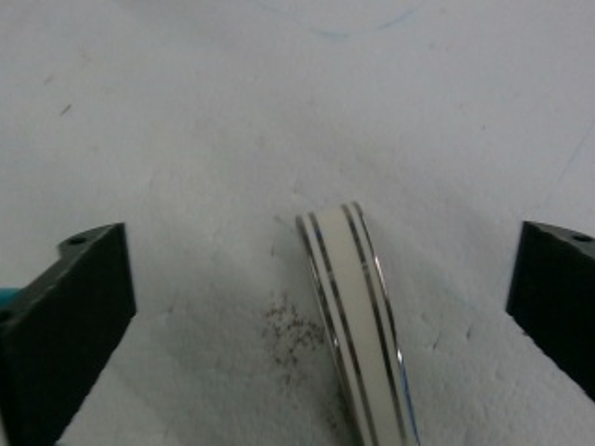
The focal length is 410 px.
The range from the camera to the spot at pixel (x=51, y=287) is 63 millimetres.
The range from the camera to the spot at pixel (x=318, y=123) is 136 millimetres.
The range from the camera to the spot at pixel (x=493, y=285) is 122 millimetres.
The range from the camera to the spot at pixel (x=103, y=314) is 78 millimetres.
